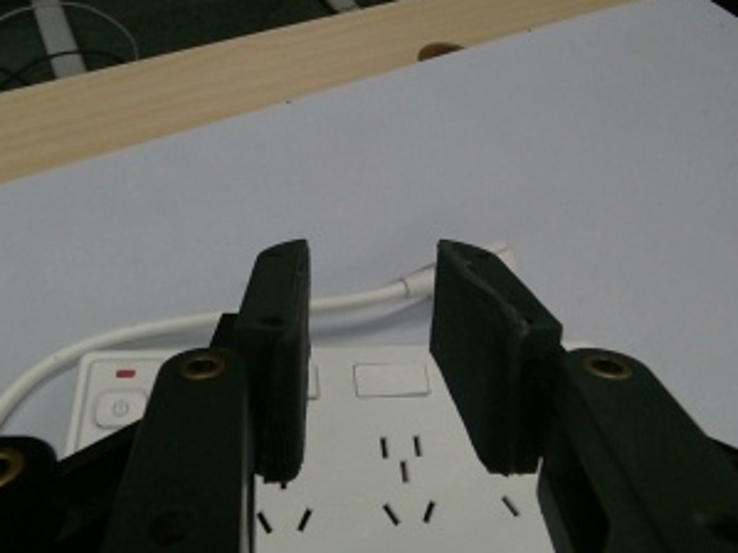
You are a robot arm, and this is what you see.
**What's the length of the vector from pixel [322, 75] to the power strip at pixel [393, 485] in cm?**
~29.3 centimetres

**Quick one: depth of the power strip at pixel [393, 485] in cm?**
~19.2 centimetres

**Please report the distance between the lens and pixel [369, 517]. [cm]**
~18.5 centimetres

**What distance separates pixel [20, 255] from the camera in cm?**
~24.7 centimetres

